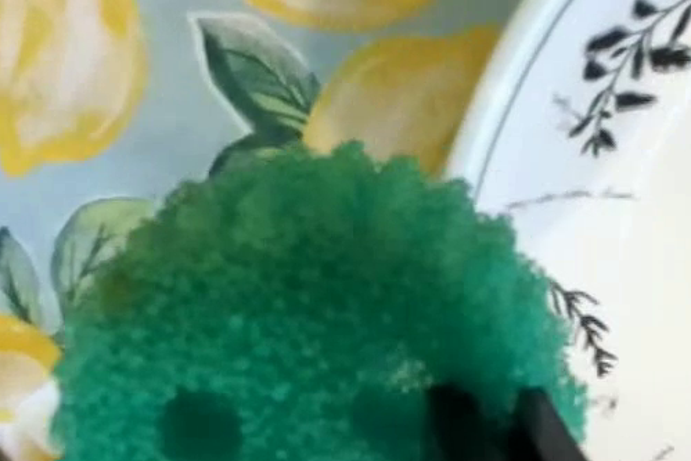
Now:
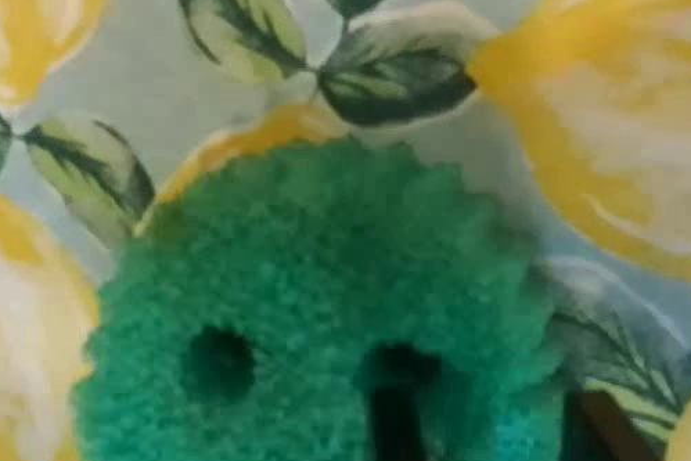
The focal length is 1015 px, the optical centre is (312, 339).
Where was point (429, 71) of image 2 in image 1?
out of view
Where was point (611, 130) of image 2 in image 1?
out of view
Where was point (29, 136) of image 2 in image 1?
out of view
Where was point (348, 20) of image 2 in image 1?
out of view
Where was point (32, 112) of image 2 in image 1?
out of view
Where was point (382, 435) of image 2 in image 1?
on the gripper
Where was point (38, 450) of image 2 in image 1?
out of view
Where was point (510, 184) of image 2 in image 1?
out of view
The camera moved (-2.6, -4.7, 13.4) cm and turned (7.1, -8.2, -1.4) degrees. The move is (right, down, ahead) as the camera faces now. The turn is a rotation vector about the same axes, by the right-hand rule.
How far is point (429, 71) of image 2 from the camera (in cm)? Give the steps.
In image 1: out of view, so can't triangulate
Depth ≈ 20.3 cm
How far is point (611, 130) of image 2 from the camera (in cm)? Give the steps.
In image 1: out of view, so can't triangulate
Depth ≈ 19.5 cm
